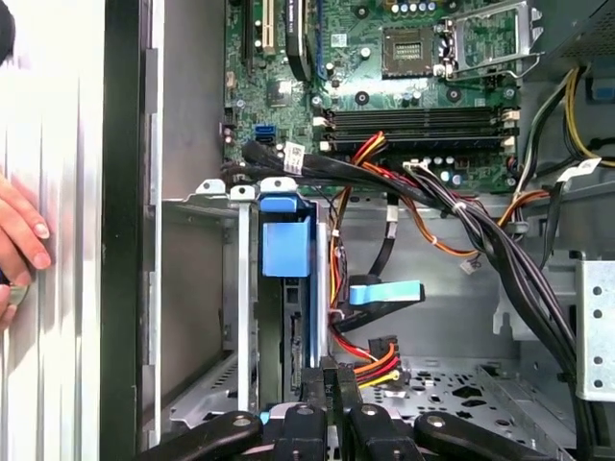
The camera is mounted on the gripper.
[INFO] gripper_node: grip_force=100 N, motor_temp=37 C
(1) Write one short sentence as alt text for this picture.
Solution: A black gripper reaches into an open desktop computer, with a person's fingers visible at the left edge.
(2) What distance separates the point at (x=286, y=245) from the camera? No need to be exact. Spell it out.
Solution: eighteen centimetres
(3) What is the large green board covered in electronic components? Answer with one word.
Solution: Motherboard
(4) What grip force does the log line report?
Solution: The log line reports a grip force of 100 N.
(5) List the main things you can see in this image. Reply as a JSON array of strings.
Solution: ["computer case", "green circuit board", "bundled cables", "blue plastic part", "black gripper", "human fingers", "metal brackets"]
